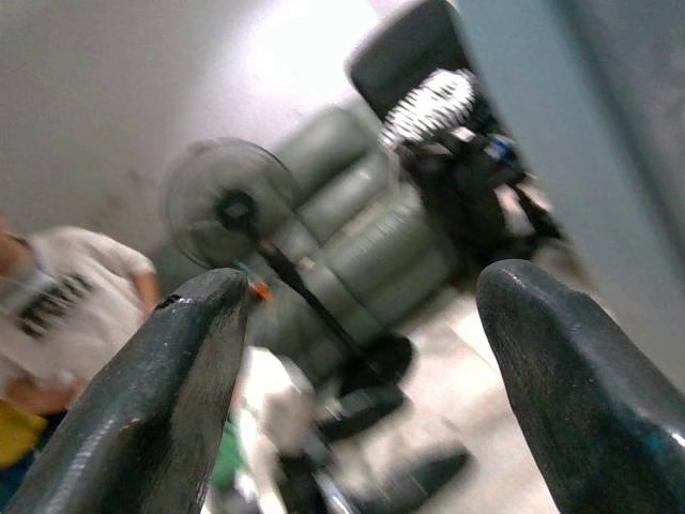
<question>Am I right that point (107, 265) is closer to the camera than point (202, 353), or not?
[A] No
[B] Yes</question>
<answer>A</answer>
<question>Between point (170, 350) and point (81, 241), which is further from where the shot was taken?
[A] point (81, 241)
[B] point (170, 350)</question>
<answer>A</answer>
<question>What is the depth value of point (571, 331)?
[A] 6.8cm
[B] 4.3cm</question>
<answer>A</answer>
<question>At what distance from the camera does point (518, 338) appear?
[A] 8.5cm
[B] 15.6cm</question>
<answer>A</answer>
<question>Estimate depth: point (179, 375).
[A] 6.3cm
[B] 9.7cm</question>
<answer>A</answer>
